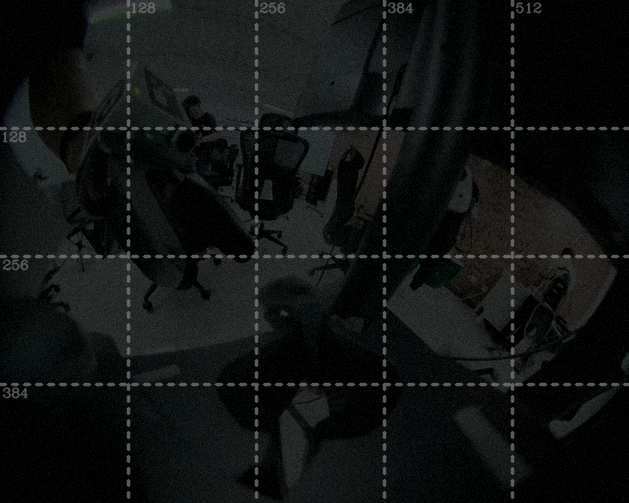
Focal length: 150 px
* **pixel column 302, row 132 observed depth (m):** 2.043
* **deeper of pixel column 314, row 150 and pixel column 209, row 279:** pixel column 314, row 150
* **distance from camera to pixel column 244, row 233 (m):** 0.117
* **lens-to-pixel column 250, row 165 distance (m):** 1.024
